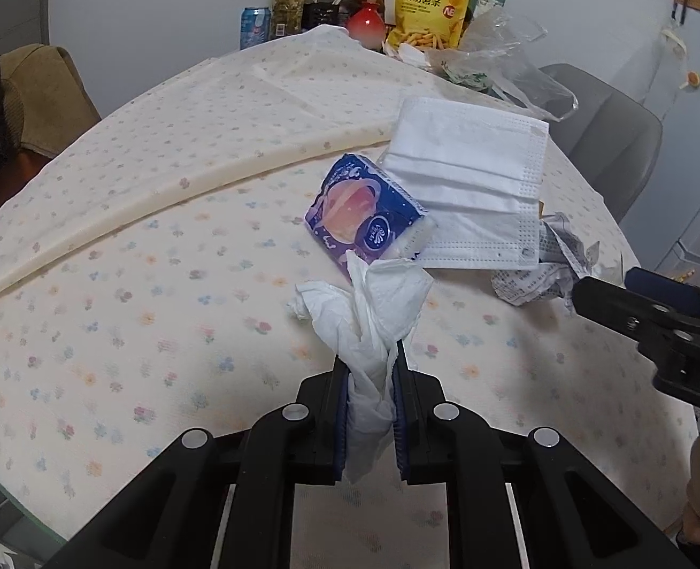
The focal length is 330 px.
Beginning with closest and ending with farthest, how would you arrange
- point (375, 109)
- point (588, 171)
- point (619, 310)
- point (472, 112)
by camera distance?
point (619, 310), point (472, 112), point (375, 109), point (588, 171)

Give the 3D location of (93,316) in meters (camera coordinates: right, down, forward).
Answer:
(-0.151, 0.021, 0.149)

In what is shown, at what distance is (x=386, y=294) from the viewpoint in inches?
4.45

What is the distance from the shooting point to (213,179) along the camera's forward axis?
0.735 ft

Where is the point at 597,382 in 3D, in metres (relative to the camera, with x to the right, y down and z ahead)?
(0.161, 0.067, 0.164)

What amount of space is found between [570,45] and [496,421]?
4.075 feet

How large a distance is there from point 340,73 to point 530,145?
1.361 ft

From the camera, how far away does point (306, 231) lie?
0.217 metres

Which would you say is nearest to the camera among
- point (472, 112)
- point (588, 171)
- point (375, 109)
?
point (472, 112)

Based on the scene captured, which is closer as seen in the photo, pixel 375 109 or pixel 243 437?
pixel 243 437

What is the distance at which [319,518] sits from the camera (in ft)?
0.361

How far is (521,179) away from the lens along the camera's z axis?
0.158 meters

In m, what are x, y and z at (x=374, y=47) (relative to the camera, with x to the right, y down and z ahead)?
(0.053, -0.573, 0.645)

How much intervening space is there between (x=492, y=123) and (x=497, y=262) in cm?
8.3

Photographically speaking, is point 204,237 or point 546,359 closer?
point 546,359

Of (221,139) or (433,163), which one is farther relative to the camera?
(221,139)

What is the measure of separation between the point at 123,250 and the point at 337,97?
34.7 cm

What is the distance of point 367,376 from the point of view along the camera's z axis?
10.4 centimetres

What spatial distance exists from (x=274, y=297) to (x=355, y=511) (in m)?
0.118

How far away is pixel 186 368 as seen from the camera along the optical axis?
0.144m

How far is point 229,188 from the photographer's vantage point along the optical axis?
237 millimetres

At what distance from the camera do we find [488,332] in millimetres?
182

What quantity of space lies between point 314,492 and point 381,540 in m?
0.035
